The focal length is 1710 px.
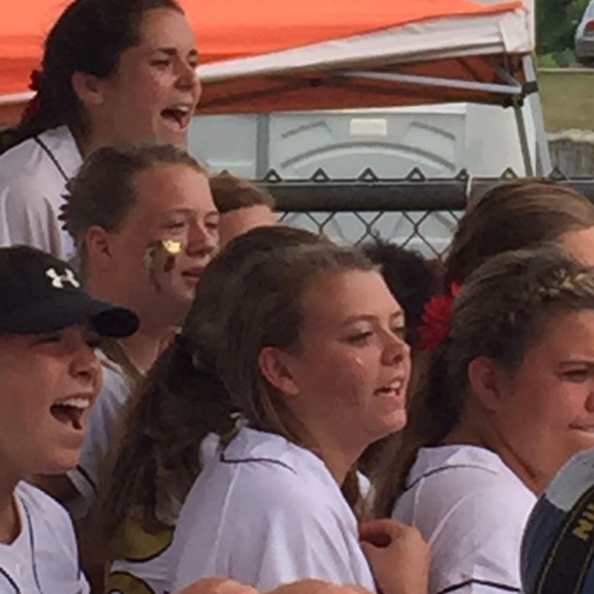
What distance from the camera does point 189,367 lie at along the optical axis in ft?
8.94

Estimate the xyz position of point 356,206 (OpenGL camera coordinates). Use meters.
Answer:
(0.18, 0.28, -5.26)

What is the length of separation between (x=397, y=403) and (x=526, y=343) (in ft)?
0.80

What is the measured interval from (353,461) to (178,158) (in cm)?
88

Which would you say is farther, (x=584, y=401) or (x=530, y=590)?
(x=584, y=401)

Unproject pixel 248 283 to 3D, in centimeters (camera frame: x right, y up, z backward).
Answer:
(-8, 2, -267)

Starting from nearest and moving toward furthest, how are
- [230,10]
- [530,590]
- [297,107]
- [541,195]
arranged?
[530,590] → [541,195] → [230,10] → [297,107]

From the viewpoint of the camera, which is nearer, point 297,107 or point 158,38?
point 158,38

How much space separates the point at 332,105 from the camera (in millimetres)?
6257

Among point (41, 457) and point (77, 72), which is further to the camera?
point (77, 72)

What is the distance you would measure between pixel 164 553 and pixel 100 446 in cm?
42

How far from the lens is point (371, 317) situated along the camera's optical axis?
2.66 metres

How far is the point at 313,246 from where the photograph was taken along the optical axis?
278 cm

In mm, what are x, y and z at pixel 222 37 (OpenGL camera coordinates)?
(-210, 738, -4868)

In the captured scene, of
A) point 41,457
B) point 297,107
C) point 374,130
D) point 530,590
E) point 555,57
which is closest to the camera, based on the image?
point 530,590

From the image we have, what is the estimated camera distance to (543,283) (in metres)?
2.74

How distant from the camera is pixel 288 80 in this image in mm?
5752

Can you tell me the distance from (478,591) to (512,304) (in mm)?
514

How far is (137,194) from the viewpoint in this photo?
10.5 ft

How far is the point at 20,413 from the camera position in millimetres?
2607

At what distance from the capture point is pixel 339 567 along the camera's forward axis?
233 centimetres

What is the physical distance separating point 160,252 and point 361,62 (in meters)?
1.95

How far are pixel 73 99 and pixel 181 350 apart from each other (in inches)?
42.7
